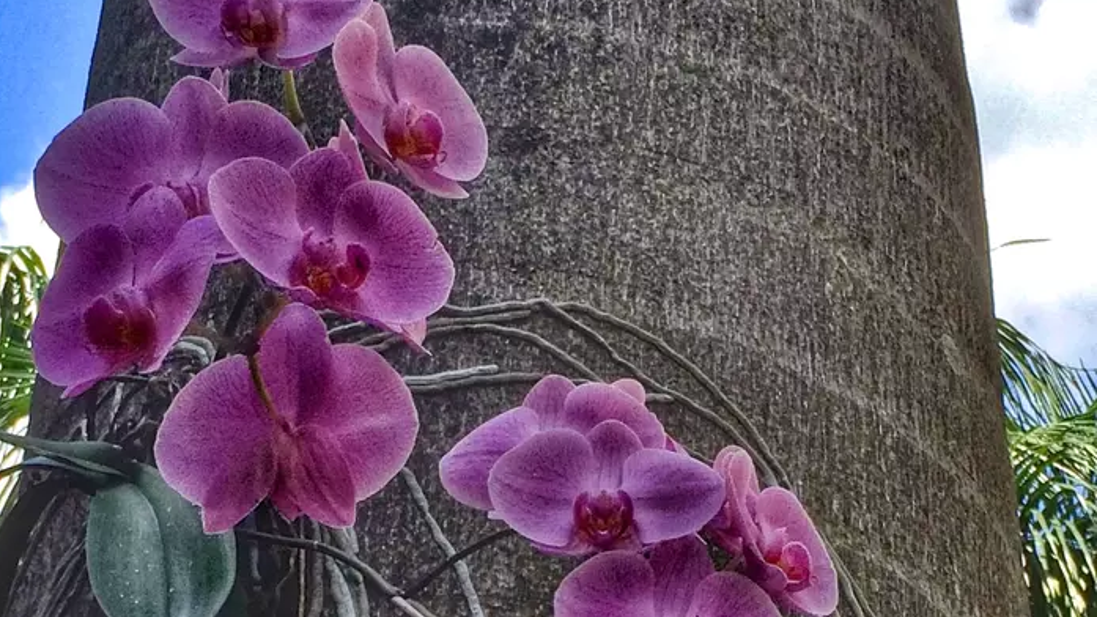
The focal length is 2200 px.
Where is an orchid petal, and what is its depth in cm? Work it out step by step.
Pixel: (219, 444)
Edges: (217, 362), (221, 529)
Size in the image = sqrt((221 - 217)^2 + (529 - 362)^2) = 167 px
Actual size ≈ 5.3 cm
Distance = focal length * actual size / size in the image = 2200 * 5.3 / 167 = 69.8 cm
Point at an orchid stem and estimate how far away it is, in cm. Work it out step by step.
Pixel: (454, 561)
Edges: (402, 595), (507, 526)
Size in the image = sqrt((507 - 402)^2 + (595 - 526)^2) = 126 px
Actual size ≈ 4.5 cm
Distance = focal length * actual size / size in the image = 2200 * 4.5 / 126 = 78.6 cm
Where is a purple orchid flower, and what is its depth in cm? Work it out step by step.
Pixel: (155, 156)
Edges: (35, 188), (287, 121)
Size in the image = sqrt((287 - 35)^2 + (188 - 121)^2) = 261 px
Actual size ≈ 9.0 cm
Distance = focal length * actual size / size in the image = 2200 * 9.0 / 261 = 75.9 cm
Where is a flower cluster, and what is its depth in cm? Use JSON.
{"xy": [260, 217], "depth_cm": 71.8}
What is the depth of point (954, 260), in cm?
98.3
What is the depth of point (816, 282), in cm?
89.9
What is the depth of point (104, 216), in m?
0.762
